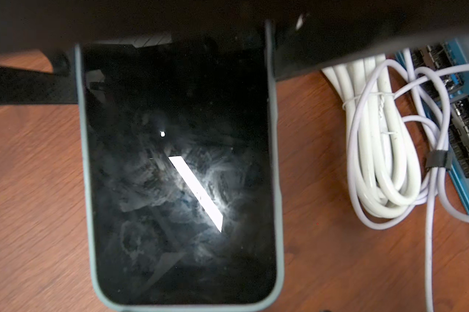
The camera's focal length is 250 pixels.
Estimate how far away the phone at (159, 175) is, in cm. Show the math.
True span ≈ 7.4 cm
Opposite edges: (85, 181), (277, 167)
Apparent span = √((277 − 85)² + (181 − 167)²) = 193 px
Distance from the camera = focal length × true span / apparent span = 250 × 7.4 / 193 = 9.6 cm
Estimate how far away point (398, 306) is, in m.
0.189
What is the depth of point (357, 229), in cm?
19.3
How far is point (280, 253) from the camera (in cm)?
9.0
